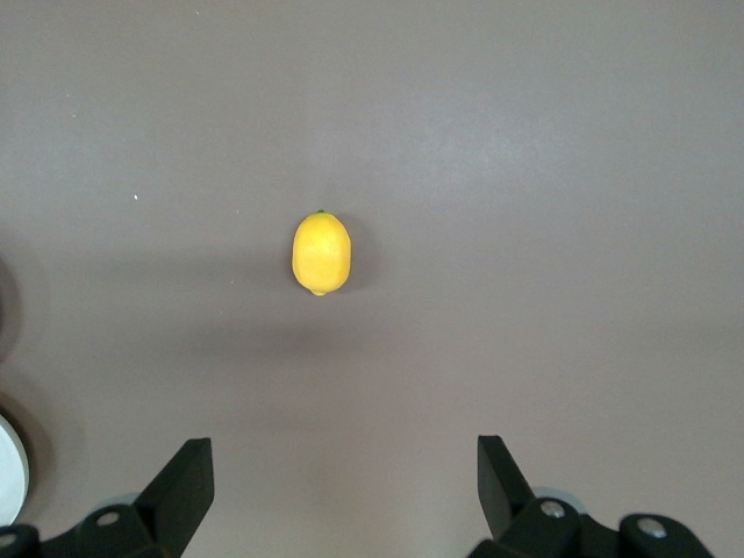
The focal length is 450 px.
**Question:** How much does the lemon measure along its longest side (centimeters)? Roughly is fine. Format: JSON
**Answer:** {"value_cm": 9}

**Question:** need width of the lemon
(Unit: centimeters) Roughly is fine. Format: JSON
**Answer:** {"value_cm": 6}

